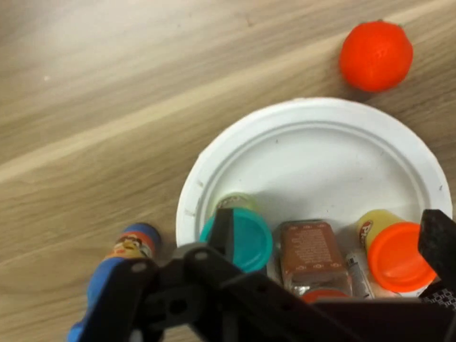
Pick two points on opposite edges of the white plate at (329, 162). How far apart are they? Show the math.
Real size ≈ 18.9 cm
Edge pixels: (191, 169), (445, 178)
Apparent size = √((445 - 191)² + (178 - 169)²) = 254 px
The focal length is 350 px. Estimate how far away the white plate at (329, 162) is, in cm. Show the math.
Distance = focal length × real size / apparent size = 350 × 18.9 / 254 = 26.0 cm
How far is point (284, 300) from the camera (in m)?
0.087
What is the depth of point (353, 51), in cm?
21.7
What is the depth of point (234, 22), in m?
0.242
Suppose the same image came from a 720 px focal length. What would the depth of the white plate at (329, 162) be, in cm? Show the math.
Distance = focal length × real size / apparent size = 720 × 18.9 / 254 = 53.6 cm
